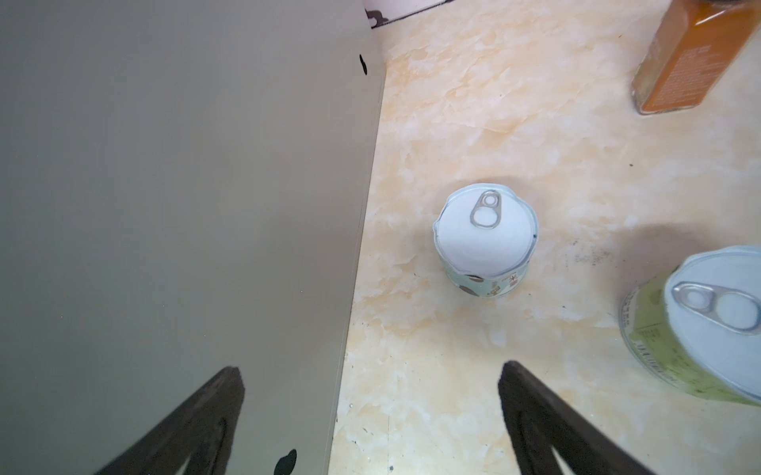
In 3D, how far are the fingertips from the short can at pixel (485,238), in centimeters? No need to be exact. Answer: 15 cm
